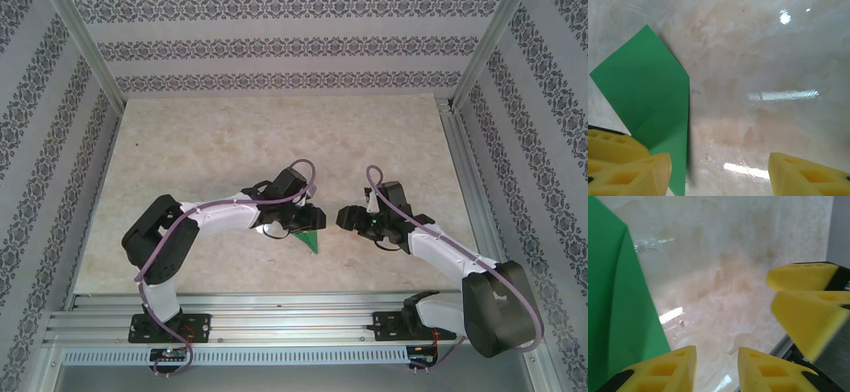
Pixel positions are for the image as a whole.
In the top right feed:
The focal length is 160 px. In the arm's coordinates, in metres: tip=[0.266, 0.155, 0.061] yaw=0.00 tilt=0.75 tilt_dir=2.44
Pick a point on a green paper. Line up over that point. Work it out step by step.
Green paper: at (649, 94)
Going straight down, the gripper lands at: (756, 140)
Gap right in the picture ≈ -0.126 m
Gap up in the picture ≈ 0.043 m
Picture right, in the arm's axes = (cos(yaw), sin(yaw)) = (cos(0.00), sin(0.00)) = (1.000, 0.000)
Picture up, in the arm's axes = (-sin(yaw), cos(yaw)) = (0.000, 1.000)
Move = gap right × picture right + gap up × picture up = -0.126 × (1.000, 0.000) + 0.043 × (0.000, 1.000) = (-0.126, 0.043) m
Target = tip + move = (0.266, 0.155) + (-0.126, 0.043) = (0.140, 0.198) m
Distance to move = √((-0.126)² + 0.043²) = 0.133 m
Already lined up (within 0.02 m)? 0.133 ≥ 0.02, so no
